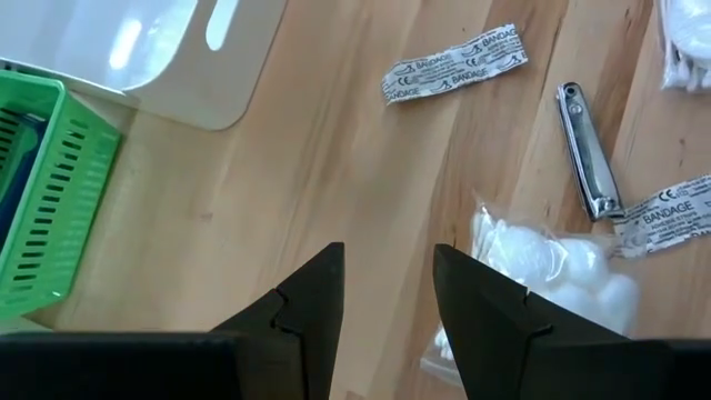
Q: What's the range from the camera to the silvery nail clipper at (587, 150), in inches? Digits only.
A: 8
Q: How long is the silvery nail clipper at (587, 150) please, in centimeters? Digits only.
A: 8
